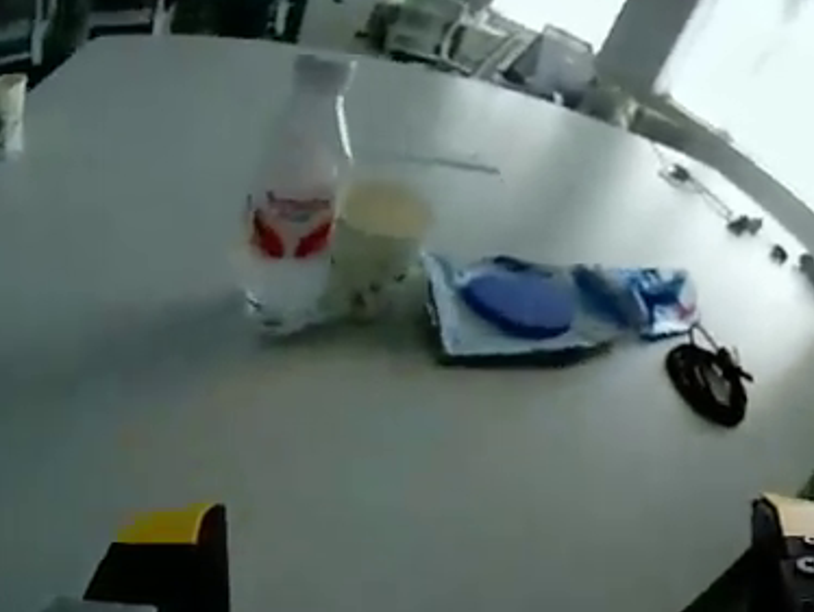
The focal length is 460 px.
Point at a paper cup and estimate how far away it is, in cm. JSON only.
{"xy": [384, 221], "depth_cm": 30.2}
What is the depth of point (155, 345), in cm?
24.0
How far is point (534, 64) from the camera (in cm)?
224.2
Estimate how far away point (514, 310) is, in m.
0.387
